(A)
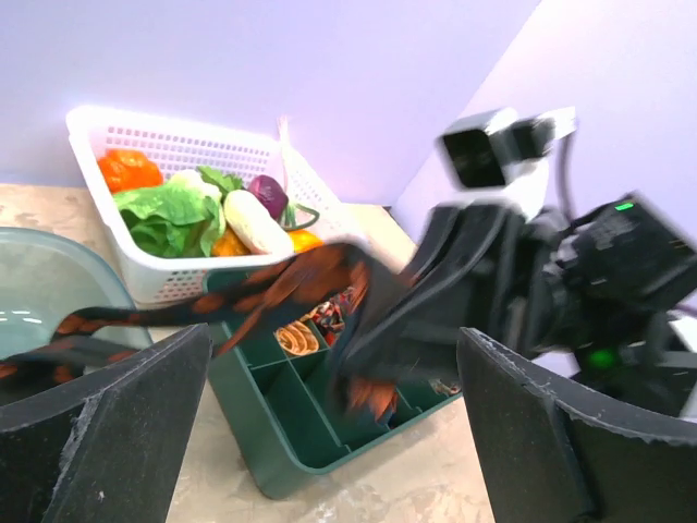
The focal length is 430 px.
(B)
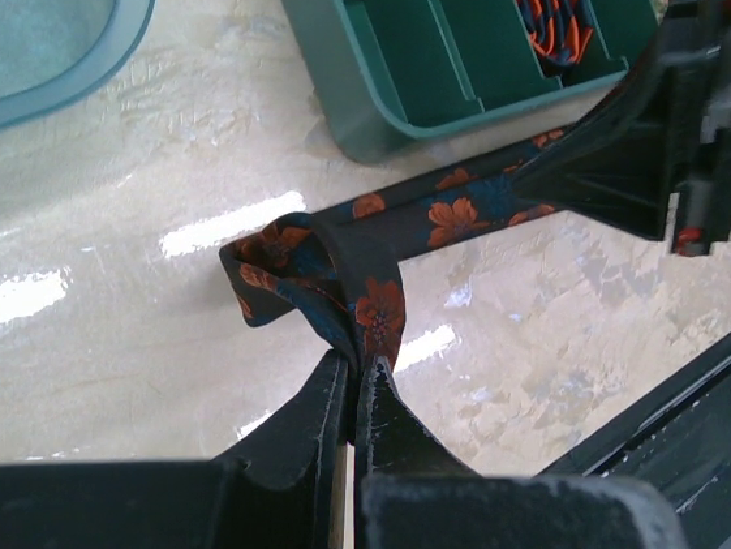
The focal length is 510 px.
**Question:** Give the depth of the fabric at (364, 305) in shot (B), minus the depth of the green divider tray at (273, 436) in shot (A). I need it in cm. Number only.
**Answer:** -21.5

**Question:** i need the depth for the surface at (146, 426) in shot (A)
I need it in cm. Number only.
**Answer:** 10.2

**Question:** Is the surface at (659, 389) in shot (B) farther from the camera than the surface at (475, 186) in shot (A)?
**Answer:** yep

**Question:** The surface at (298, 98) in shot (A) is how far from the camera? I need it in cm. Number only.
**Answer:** 66.1

